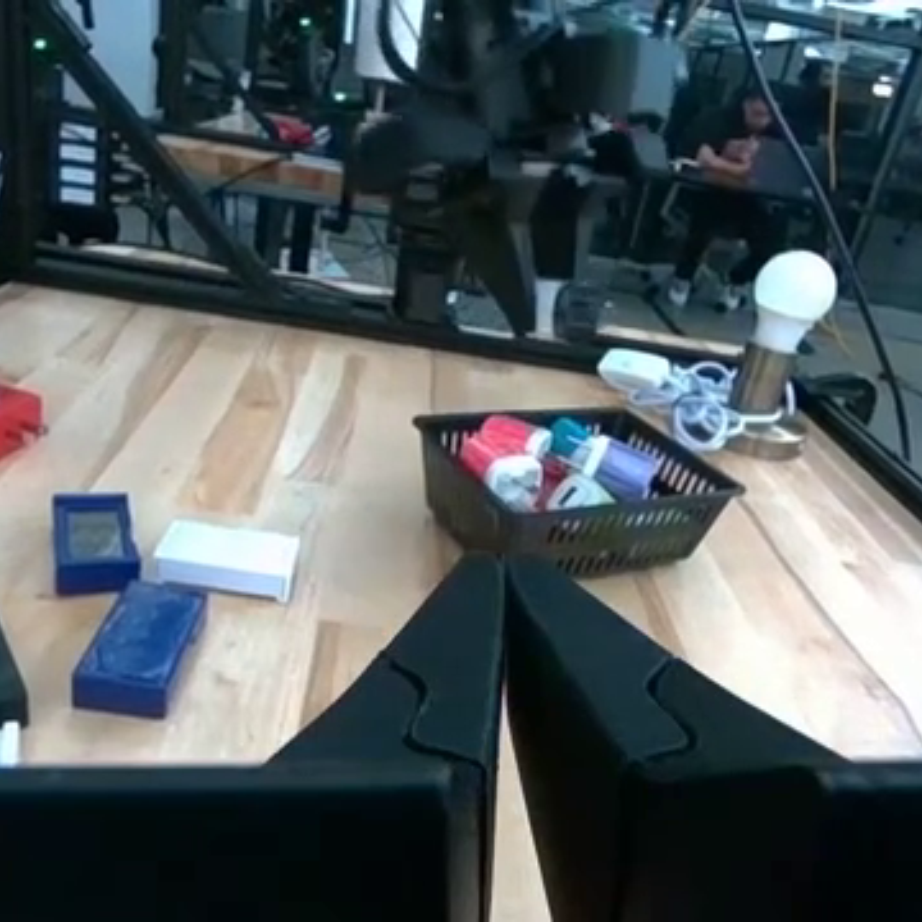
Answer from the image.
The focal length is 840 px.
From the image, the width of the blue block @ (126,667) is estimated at 1.4 inches.
